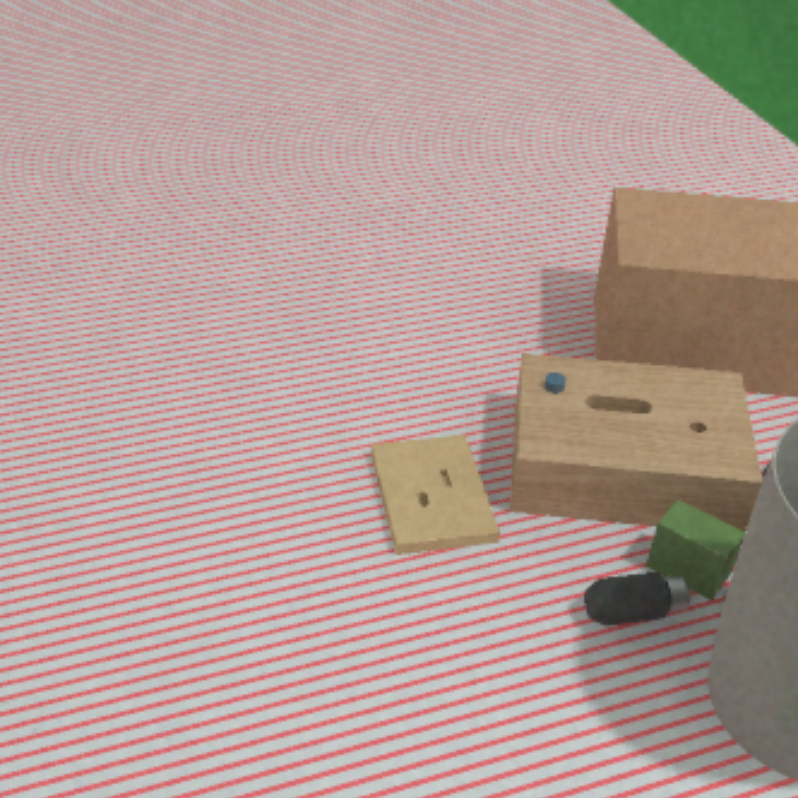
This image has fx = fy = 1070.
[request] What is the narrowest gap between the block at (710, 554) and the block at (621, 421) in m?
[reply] 0.01
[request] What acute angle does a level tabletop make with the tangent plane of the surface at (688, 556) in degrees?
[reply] 89
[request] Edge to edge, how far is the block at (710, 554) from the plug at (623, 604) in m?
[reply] 0.01
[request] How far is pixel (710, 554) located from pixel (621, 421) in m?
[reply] 0.10
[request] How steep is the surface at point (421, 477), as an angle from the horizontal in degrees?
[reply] 0
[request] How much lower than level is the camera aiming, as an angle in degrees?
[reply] 40
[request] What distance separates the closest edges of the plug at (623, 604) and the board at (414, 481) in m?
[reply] 0.06
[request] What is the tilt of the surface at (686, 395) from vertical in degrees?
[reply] 90
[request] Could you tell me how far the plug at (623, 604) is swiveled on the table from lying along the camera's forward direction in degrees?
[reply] 78
